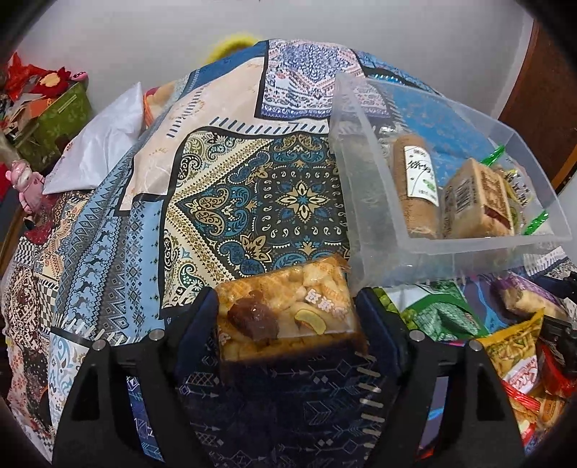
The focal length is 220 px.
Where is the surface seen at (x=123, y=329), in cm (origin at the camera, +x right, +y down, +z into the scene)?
(-13.7, 8.1, 13.3)

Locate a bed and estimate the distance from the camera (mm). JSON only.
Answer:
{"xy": [231, 202], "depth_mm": 180}

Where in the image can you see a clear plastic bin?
(371,202)

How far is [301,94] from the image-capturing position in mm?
252

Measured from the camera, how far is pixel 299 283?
10.8cm

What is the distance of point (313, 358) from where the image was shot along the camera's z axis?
0.364 ft

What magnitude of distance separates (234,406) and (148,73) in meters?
1.432

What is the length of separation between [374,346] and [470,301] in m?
0.108

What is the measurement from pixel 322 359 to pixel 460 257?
9.1 centimetres

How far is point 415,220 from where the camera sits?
0.123m

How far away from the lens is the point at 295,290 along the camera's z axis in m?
0.107

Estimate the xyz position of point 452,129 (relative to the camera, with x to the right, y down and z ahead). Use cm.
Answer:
(19.1, -12.1, 18.6)

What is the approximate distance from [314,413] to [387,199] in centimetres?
11.5

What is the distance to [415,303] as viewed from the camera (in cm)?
10.2

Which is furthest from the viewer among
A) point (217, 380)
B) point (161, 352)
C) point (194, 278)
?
point (194, 278)

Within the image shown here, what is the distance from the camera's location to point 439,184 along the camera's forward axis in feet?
0.591

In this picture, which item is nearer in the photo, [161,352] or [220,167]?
[161,352]

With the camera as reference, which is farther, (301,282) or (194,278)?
(194,278)

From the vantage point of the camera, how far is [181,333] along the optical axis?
72 mm

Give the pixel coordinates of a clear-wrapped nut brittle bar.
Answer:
(285,317)
